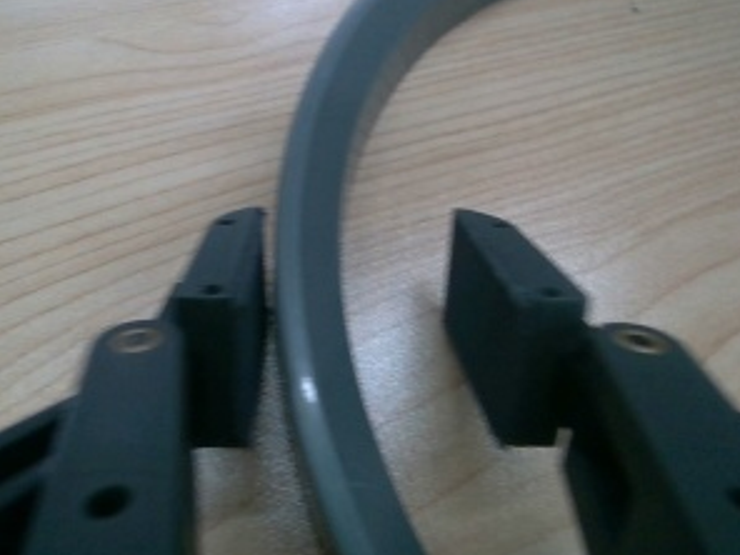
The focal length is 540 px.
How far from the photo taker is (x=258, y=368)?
8.7 centimetres

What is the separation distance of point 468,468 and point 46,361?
3.23 inches

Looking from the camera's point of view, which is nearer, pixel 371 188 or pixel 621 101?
pixel 371 188

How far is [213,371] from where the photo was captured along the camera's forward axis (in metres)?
0.075

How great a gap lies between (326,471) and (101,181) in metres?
0.087

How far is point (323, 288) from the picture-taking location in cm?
8.8

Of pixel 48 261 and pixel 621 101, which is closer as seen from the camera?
pixel 48 261

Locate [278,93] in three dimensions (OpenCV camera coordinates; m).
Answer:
(-0.023, -0.047, 0.136)

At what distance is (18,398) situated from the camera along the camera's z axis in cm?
9.6

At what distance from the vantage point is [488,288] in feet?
0.269

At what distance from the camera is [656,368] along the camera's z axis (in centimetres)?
6.9

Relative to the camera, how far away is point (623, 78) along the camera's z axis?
149 millimetres

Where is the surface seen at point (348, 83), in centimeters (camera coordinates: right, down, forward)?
(-0.5, -4.0, 11.2)

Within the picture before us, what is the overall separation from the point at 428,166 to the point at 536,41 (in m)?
0.056

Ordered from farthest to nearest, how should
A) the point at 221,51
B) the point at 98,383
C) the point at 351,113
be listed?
the point at 221,51 → the point at 351,113 → the point at 98,383

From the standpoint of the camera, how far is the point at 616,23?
6.28 inches

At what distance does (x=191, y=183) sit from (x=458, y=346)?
69 millimetres

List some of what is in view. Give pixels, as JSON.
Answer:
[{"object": "grey ring", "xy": [321, 286]}]
